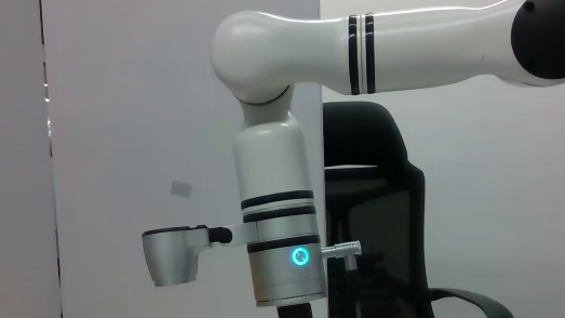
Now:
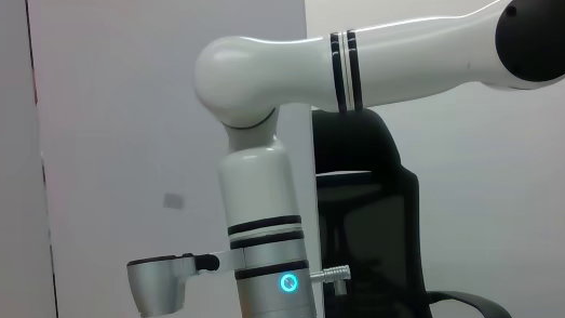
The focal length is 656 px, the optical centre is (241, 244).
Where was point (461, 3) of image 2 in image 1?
[474, 0]
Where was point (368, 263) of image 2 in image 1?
[372, 258]
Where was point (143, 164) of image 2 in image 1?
[151, 151]
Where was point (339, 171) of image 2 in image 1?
[347, 165]
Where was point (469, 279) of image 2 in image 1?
[471, 277]
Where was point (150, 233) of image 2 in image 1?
[156, 220]
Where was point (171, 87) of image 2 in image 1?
[182, 74]
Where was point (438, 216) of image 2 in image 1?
[442, 214]
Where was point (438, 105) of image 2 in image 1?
[446, 102]
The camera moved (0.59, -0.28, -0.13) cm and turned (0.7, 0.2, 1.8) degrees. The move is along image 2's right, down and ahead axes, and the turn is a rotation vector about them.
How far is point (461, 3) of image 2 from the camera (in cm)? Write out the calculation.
In image 1: (474, 0)
Lens distortion: small
Corrected for the turn = (474, 0) rotated by (-0.7, -0.2, -1.8) degrees = (463, 2)
Disparity in x = 463 - 461 = 2 px, too small to triangulate
Estimated depth: about 241.0 cm
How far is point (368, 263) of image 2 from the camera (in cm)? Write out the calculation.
In image 1: (372, 258)
Lens distortion: small
Corrected for the turn = (372, 258) rotated by (-0.7, -0.2, -1.8) degrees = (370, 262)
Disparity in x = 370 - 368 = 2 px, too small to triangulate
Estimated depth: about 195.3 cm
